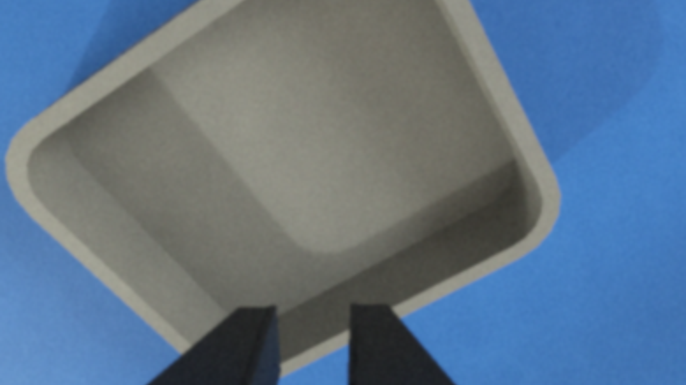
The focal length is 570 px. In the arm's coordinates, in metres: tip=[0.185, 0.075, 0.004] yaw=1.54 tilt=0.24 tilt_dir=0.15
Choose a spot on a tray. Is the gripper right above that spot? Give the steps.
Tray: pixel (296, 143)
Spot straight below the gripper: (320, 173)
Offset right in the picture: about -0.006 m
Offset up in the picture: about 0.010 m
Picture right, in the arm's axes = (cos(yaw), sin(yaw)) = (cos(1.54), sin(1.54)) = (0.031, 1.000)
Picture up, in the arm's axes = (-sin(yaw), cos(yaw)) = (-1.000, 0.031)
Move = offset right * picture right + offset up * picture up = -0.006 * (0.031, 1.000) + 0.010 * (-1.000, 0.031) = (-0.010, -0.006) m
New position = tip + move = (0.185, 0.075) + (-0.010, -0.006) = (0.175, 0.069) m
Length of the move = sqrt((-0.010)^2 + (-0.006)^2) = 0.012 m
Lined up (within 0.02 m)? 0.012 < 0.02, so yes
